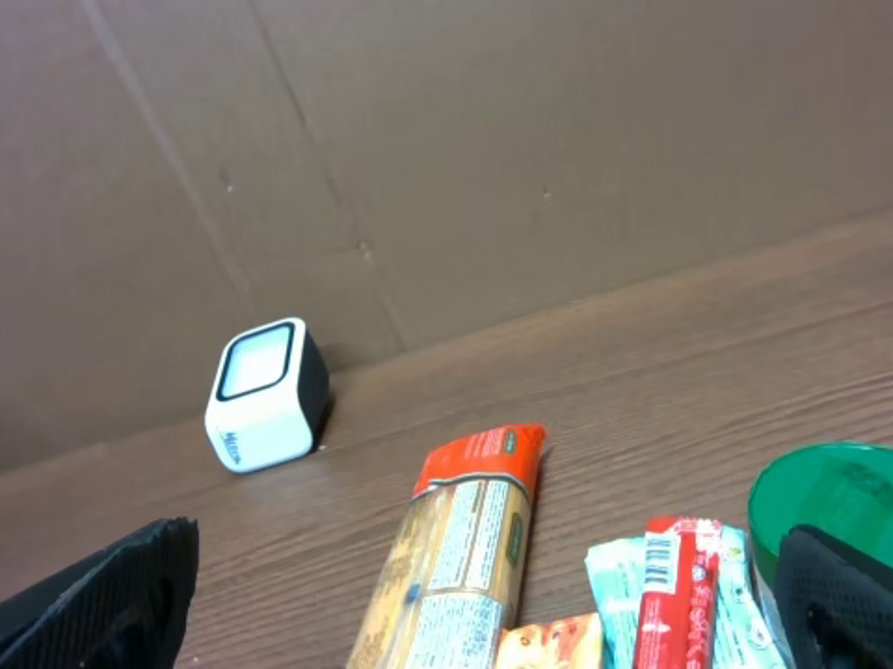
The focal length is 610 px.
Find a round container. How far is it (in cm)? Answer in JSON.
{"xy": [853, 489], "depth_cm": 20.4}
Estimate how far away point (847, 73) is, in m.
0.524
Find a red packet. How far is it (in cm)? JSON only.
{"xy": [683, 539], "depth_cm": 26.9}
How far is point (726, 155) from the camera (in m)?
0.558
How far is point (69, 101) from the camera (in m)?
0.561
